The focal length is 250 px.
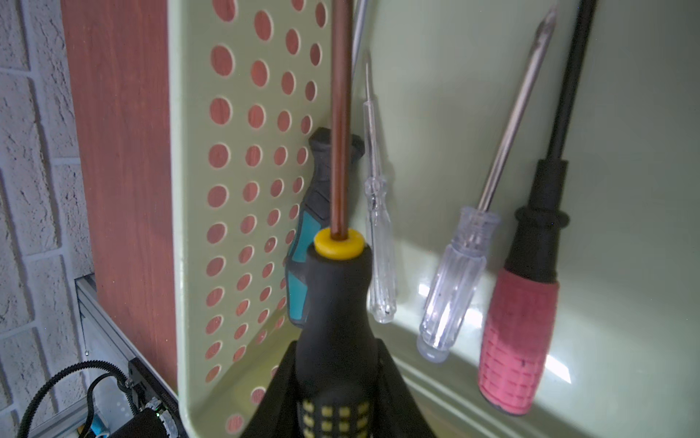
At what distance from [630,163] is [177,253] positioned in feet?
0.545

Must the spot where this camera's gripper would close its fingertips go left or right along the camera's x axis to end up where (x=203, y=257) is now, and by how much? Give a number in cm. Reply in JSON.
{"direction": "left", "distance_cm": 5.7}

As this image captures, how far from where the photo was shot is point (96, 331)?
0.455m

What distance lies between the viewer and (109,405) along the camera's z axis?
0.422 m

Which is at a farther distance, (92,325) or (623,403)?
(92,325)

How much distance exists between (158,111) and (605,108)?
296 mm

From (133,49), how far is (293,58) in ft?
0.730

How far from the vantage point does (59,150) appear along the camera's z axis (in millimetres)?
387

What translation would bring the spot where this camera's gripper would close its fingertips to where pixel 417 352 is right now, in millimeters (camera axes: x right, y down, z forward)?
(42, 20, 41)

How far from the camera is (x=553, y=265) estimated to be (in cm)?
9.1

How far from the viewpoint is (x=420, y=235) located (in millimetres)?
123

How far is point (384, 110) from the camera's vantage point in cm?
11.9

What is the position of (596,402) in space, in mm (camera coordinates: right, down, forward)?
(107, 72, 102)

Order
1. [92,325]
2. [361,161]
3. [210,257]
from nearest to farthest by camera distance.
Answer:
[210,257] < [361,161] < [92,325]

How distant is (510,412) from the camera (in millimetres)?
101

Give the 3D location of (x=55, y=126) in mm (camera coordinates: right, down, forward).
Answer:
(-438, -129, 375)

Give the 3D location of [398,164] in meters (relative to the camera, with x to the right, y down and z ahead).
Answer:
(0.028, -0.024, 0.121)

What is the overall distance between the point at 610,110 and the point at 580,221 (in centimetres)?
3.7

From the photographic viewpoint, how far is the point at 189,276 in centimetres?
9.8

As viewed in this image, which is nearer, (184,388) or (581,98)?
(581,98)

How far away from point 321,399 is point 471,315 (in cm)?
8.8

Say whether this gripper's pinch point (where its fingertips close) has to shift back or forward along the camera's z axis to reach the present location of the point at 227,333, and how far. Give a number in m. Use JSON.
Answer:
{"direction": "forward", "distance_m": 0.031}

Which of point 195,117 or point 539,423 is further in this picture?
point 539,423

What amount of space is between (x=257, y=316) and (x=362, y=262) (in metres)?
0.102

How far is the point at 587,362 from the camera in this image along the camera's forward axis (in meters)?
0.101

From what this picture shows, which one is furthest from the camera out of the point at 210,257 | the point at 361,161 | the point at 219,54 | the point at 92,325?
the point at 92,325

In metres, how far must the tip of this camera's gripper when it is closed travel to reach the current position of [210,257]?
0.066
